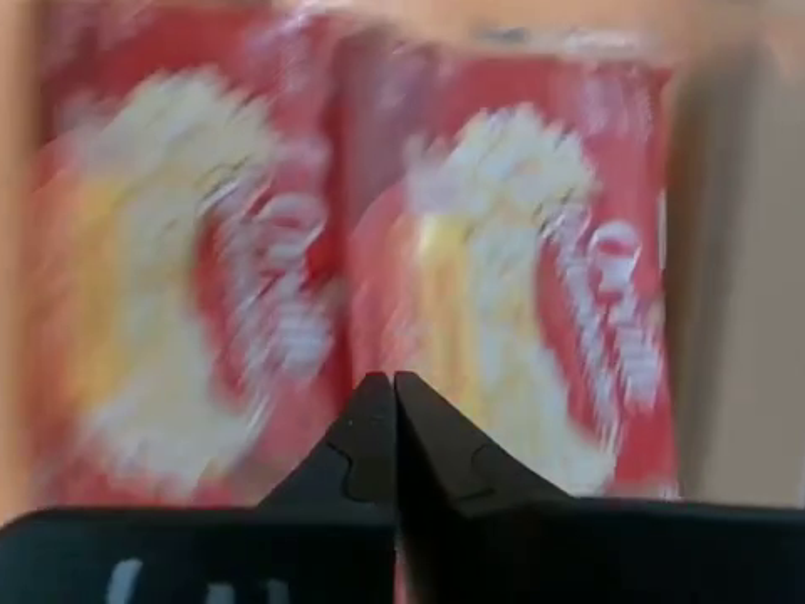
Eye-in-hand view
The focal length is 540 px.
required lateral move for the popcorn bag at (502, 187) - Right
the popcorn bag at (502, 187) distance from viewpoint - 160 mm
